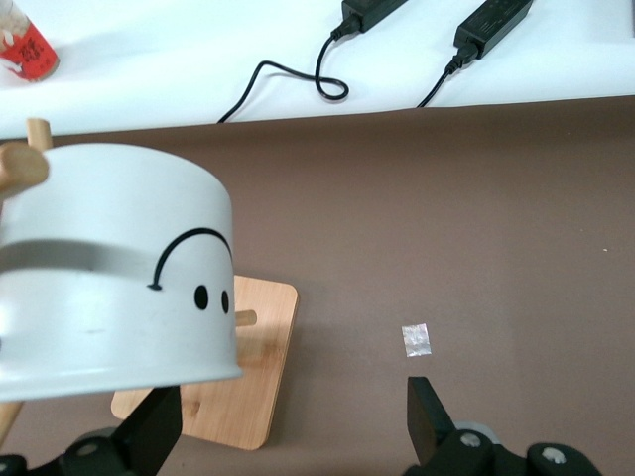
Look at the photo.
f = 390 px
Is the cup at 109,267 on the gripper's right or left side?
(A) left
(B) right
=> A
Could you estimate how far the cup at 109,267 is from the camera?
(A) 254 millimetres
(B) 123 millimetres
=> B
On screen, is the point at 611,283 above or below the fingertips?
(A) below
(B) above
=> B
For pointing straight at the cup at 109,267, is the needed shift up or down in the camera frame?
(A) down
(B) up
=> B
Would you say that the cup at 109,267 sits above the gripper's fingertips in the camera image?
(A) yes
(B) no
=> A
